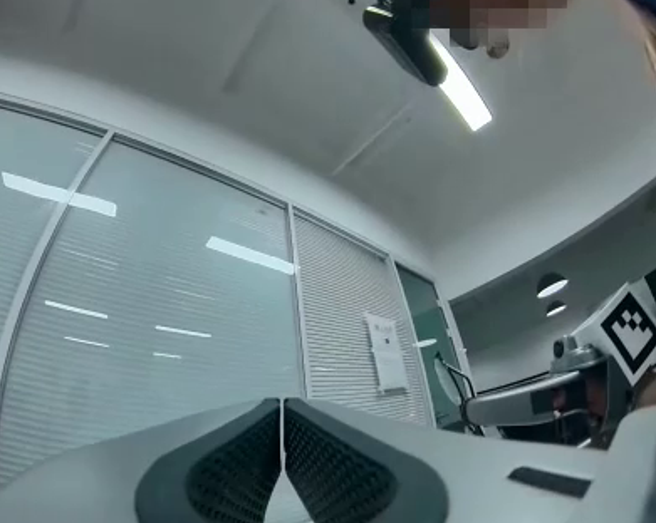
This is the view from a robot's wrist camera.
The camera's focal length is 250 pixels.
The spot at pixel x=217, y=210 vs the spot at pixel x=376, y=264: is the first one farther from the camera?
no

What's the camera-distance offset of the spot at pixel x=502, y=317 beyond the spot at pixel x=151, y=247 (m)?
about 2.89 m

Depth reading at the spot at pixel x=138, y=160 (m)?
about 0.98 m

